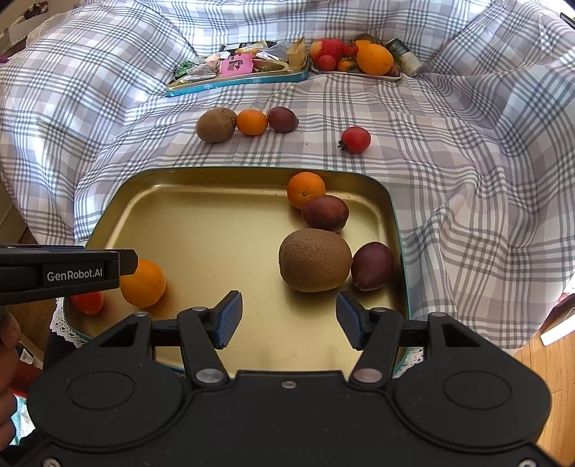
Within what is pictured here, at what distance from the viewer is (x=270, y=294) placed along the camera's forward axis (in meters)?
0.23

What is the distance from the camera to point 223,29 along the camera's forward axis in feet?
1.71

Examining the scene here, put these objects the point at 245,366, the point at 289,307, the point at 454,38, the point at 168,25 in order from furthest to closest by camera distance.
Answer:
the point at 168,25 → the point at 454,38 → the point at 289,307 → the point at 245,366

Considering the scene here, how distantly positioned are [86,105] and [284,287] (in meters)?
0.52

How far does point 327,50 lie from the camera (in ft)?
1.44

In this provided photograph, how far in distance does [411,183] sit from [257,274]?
0.19 meters

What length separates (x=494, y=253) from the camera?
0.24m

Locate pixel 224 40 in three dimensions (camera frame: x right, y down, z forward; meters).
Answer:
(-0.172, -0.510, 0.548)

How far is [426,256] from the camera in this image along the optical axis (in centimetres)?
21.2

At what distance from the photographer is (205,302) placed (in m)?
0.23

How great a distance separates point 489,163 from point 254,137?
0.32 metres

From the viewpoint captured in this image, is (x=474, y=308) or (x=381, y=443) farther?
(x=474, y=308)

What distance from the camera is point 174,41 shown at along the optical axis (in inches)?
20.14

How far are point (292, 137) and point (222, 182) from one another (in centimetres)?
11.6

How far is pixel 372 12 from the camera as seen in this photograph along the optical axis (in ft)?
1.39

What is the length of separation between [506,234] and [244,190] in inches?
12.36

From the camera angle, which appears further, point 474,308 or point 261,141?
point 261,141

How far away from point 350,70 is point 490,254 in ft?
1.38

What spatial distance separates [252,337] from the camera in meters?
0.21

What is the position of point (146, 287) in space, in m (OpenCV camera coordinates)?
(-0.124, 0.045, 0.204)

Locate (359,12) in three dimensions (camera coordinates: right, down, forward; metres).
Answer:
(0.159, -0.510, 0.435)

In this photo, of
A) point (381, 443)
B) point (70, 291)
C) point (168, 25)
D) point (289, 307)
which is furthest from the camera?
point (168, 25)
